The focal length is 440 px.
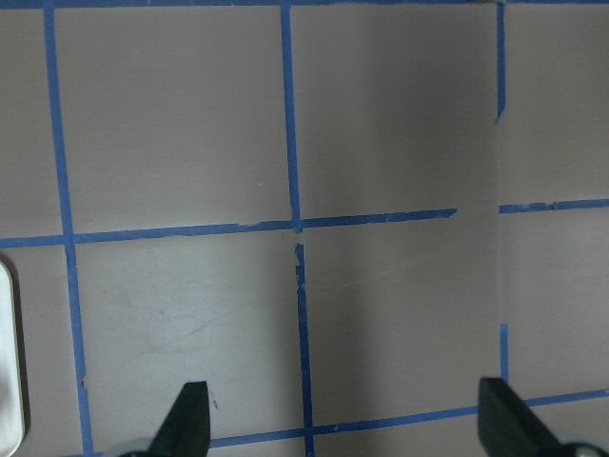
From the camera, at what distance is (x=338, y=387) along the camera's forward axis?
0.51 m

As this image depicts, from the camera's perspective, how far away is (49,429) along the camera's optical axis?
0.47 m

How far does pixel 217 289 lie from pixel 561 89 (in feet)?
1.51

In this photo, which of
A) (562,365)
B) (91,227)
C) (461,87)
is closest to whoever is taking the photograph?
(91,227)

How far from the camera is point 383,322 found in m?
0.51

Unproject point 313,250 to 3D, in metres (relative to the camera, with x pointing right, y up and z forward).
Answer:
(0.007, -0.023, 0.493)

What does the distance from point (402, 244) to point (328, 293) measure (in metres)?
0.10

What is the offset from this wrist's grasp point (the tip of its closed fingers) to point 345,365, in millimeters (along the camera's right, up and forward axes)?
(32, -97, 347)

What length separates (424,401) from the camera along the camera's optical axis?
522mm

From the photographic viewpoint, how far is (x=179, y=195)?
1.546ft

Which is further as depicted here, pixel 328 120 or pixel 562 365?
pixel 562 365

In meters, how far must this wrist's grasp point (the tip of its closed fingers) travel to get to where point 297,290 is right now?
0.34

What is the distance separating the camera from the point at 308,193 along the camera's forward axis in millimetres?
488

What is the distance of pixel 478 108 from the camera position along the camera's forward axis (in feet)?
1.65

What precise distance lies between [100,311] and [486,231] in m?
0.44

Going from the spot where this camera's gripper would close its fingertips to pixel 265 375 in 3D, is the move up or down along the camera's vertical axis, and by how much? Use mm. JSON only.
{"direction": "down", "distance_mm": 106}

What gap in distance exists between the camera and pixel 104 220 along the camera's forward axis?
464mm

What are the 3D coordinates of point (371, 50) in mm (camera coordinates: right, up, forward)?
(71, 197, 484)

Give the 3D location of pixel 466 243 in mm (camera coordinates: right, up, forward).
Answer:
(186, -15, 514)

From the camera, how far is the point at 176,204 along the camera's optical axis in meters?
0.47

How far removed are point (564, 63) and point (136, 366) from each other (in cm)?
59.5

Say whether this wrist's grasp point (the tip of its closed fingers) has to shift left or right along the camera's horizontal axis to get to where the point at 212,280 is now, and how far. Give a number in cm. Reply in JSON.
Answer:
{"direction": "left", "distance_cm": 11.6}

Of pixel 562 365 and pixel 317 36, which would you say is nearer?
pixel 317 36

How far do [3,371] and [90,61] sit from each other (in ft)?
1.10

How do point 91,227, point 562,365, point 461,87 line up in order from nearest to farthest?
1. point 91,227
2. point 461,87
3. point 562,365

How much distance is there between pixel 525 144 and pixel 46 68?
0.53m

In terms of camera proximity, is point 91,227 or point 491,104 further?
point 491,104
